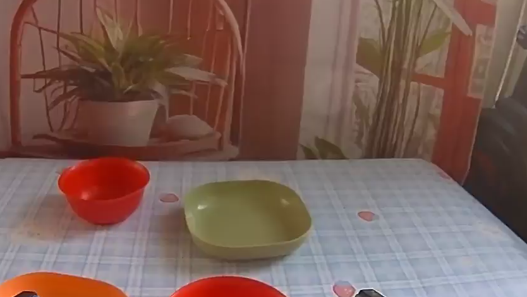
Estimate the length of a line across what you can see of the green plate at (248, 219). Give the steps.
Physical size ≈ 15.5 cm
Edges: (186, 222), (311, 217)
Size in pixels = √((311 - 186)² + (222 - 217)²) = 125 px
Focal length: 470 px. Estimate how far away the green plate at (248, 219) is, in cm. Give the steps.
Depth = focal length × physical size / size in pixels = 470 × 15.5 / 125 = 58.3 cm
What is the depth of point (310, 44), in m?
0.792
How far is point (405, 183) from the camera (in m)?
0.697
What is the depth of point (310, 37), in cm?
78.5
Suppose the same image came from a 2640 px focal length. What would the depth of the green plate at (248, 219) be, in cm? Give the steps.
Depth = focal length × physical size / size in pixels = 2640 × 15.5 / 125 = 327.4 cm
